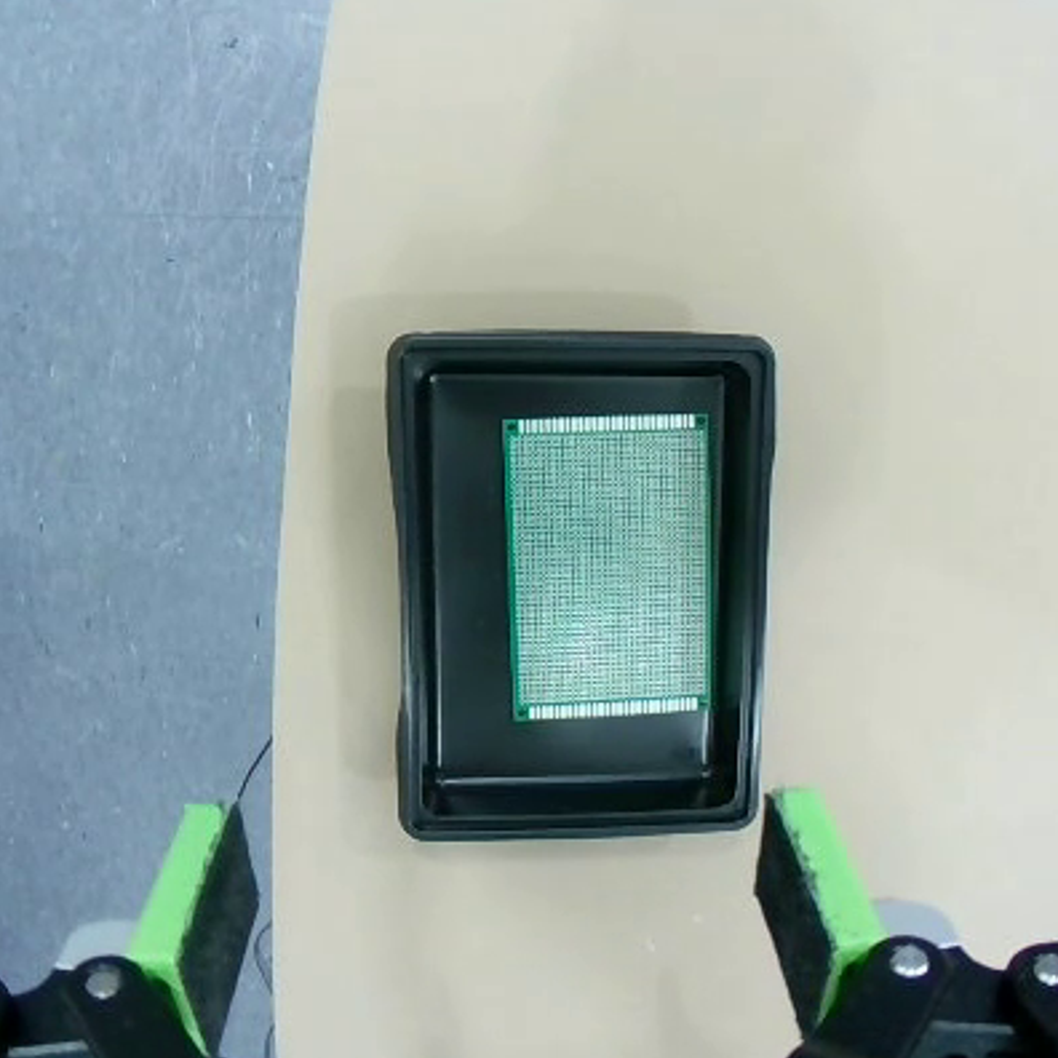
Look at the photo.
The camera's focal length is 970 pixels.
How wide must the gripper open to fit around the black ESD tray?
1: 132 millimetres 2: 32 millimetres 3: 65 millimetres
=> 1
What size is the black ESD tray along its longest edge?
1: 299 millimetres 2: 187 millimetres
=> 2
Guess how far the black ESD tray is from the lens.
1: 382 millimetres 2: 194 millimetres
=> 1
